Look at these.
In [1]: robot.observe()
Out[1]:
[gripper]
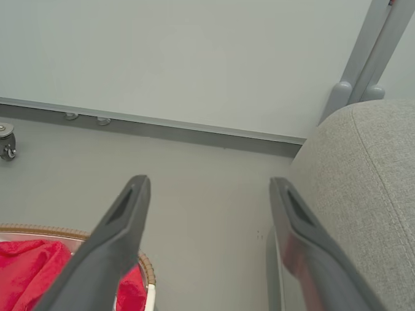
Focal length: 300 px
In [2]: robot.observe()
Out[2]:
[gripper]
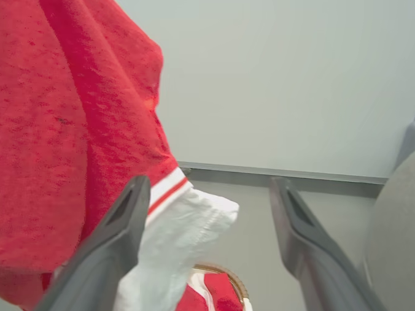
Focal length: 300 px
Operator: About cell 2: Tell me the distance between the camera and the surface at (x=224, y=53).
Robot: 26.4 in
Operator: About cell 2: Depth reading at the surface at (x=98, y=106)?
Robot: 6.0 in
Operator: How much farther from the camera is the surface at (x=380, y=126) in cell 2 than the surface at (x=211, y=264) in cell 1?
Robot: 5.1 in
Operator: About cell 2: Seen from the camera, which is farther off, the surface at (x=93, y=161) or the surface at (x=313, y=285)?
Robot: the surface at (x=93, y=161)
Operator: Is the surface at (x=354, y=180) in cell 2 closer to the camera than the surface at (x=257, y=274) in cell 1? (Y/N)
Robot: N
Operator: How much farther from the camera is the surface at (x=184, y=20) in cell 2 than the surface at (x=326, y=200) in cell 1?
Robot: 12.8 in
